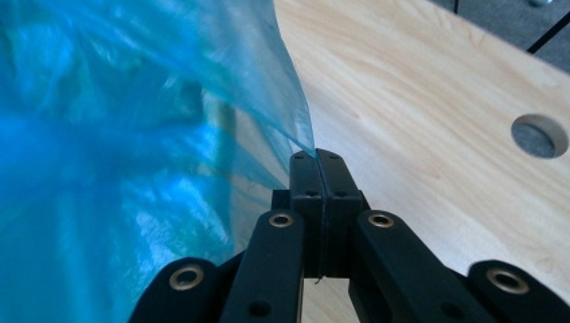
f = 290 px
<question>Is the spot at (281, 226) nearer the camera than the spot at (156, 162) is? (Y/N)</question>
<answer>Y</answer>
<question>Could you work out the distance between the spot at (502, 224) and the spot at (541, 181)? No need to be exact.</question>
<answer>Somewhere around 60 millimetres.</answer>
<question>i need the depth for the spot at (541, 181)
No need to be exact.</question>
<answer>It's 270 millimetres away.</answer>
<question>Seen from the camera, which is farther off, the spot at (120, 271) or the spot at (374, 104)?</question>
<answer>The spot at (374, 104), it's more distant.</answer>
<question>Length of the straight line joining the spot at (120, 271) and the spot at (156, 162)? No need to be exact.</question>
<answer>Straight line: 90 millimetres.</answer>
<question>Could you estimate how far the spot at (557, 119) is from the camera? No need to be exact.</question>
<answer>It's 292 millimetres away.</answer>
<question>How much distance separates the camera from the spot at (502, 224)? No need to be exact.</question>
<answer>Depth: 258 millimetres.</answer>
